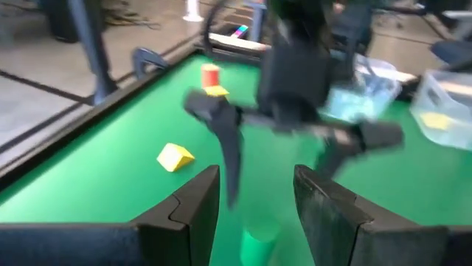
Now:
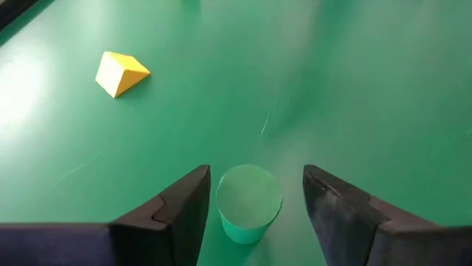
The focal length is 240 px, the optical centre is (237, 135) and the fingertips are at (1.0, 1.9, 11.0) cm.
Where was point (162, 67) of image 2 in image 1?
[204, 156]
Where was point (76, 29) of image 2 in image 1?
[148, 127]
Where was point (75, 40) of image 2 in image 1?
[146, 134]
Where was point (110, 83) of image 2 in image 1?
[168, 162]
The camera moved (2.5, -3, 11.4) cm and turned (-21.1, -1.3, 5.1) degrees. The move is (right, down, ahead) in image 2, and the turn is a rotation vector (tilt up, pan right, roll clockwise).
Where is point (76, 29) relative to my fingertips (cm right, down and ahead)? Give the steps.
Same point in image 1: (148, 127)
Lens distortion: small
Corrected for the turn = (148, 127) rotated by (21.1, 1.3, -5.1) degrees = (143, 42)
Shift in x = 143 − 76 = 67 px
Pixels from centre = 143 − 237 = -94 px
Depth = (focal length × move right − pixels from centre × move ahead) / shift = (240 × 2.5 − (-94) × 11.4) / 67 = (600 − (-1071.6)) / 67 = 1671.6 / 67 = 24.9 cm
Right of the camera ≈ -17.0 cm
Down from the camera ≈ -11.1 cm
From the fingertips = (right, down, depth) − fingertips = (-17.0, -11.1, 24.9) − (1.0, 1.9, 11.0) = (-18.0, -13.0, 13.9) cm
Between the fingers? no
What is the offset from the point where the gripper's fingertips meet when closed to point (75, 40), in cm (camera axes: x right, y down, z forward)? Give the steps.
Same point in image 1: (146, 134)
Lens distortion: small
Corrected for the turn = (146, 134) rotated by (21.1, 1.3, -5.1) degrees = (143, 51)
Shift in x = 143 − 75 = 68 px
Pixels from centre = 143 − 237 = -94 px
Depth = (focal length × move right − pixels from centre × move ahead) / shift = (240 × 2.5 − (-94) × 11.4) / 68 = (600 − (-1071.6)) / 68 = 1671.6 / 68 = 24.6 cm
Right of the camera ≈ -16.9 cm
Down from the camera ≈ -9.8 cm
From the fingertips = (right, down, depth) − fingertips = (-16.9, -9.8, 24.6) − (1.0, 1.9, 11.0) = (-17.9, -11.7, 13.6) cm
Between the fingers? no
